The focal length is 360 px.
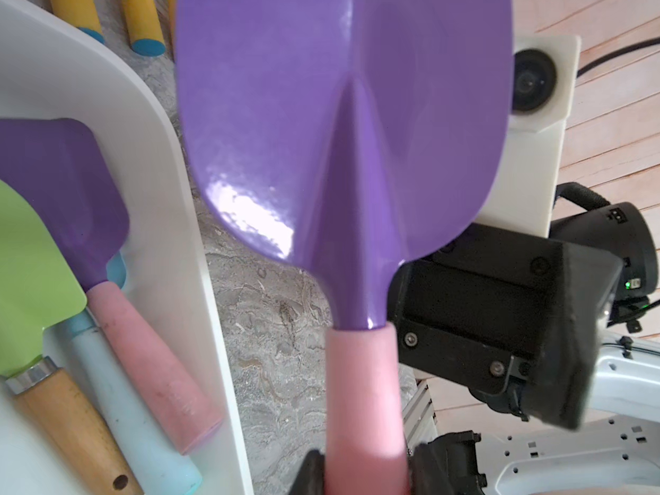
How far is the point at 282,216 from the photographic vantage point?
3.18 inches

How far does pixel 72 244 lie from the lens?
221 mm

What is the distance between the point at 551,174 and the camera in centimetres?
12.8

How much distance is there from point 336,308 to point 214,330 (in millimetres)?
159

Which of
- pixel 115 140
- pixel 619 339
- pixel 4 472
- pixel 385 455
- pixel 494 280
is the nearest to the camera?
pixel 385 455

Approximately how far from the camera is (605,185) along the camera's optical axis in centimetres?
60.6

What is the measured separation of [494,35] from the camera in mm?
72

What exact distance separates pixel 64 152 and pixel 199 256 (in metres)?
0.10

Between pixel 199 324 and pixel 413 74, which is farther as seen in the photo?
pixel 199 324

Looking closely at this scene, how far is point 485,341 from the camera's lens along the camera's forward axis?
144mm

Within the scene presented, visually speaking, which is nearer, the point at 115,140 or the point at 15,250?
the point at 15,250

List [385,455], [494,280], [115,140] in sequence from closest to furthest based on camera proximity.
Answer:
[385,455] < [494,280] < [115,140]

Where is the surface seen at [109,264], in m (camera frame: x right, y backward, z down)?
(-0.130, -0.232, 0.010)

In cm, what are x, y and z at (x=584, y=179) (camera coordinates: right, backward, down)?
(48.3, -62.3, -12.1)

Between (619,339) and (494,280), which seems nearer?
(494,280)

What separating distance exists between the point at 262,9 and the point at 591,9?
0.83 meters

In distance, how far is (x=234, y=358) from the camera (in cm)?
32.1

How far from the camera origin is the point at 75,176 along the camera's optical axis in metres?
0.23

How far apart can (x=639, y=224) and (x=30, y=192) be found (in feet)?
1.12

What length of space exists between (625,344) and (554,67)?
0.26m

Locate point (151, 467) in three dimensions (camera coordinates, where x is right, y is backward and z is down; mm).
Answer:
(-91, -195, 108)

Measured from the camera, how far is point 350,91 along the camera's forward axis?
0.08 meters

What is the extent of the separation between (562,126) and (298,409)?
0.34 meters
